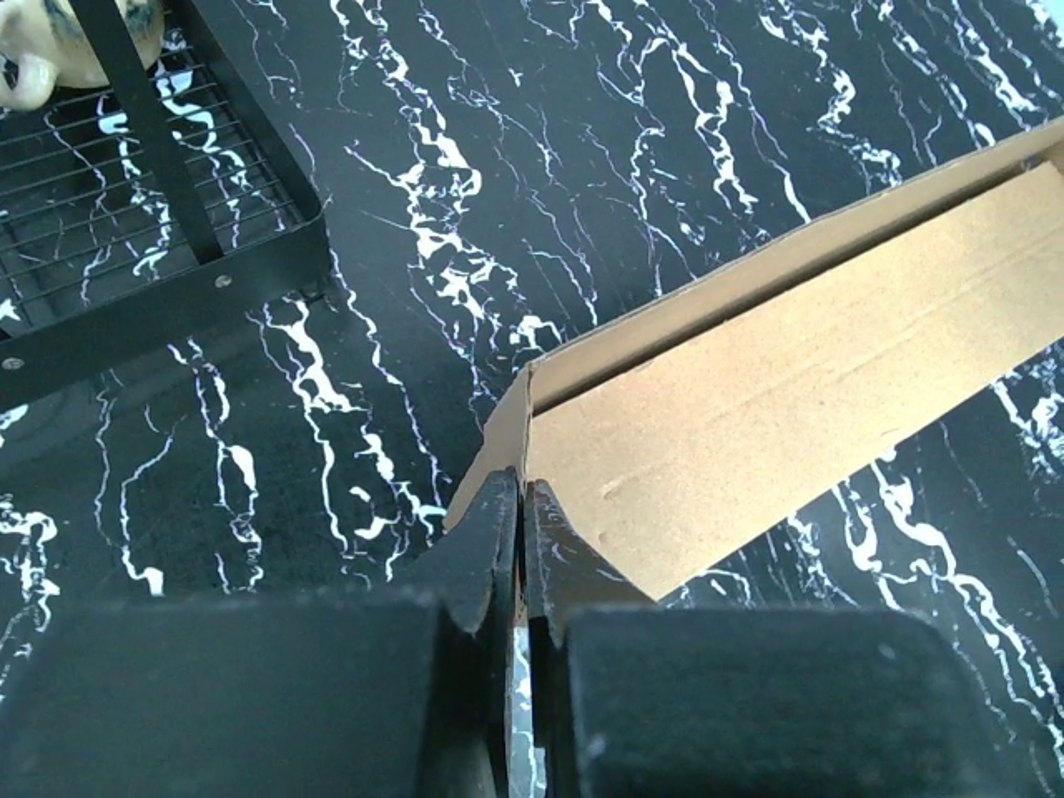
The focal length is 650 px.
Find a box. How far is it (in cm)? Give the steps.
Pixel: (700, 416)
Edges: (725, 268), (839, 480)
Size in pixels = √((839 - 725)² + (480 - 268)²) = 241 px
Physical size ≈ 7.1 cm
Distance = focal length · physical size / size in pixels = 650 · 7.1 / 241 = 19.1 cm
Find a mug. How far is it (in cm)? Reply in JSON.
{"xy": [42, 37], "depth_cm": 34.3}
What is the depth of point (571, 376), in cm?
17.7
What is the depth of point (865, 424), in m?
0.199
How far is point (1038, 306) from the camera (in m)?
0.230
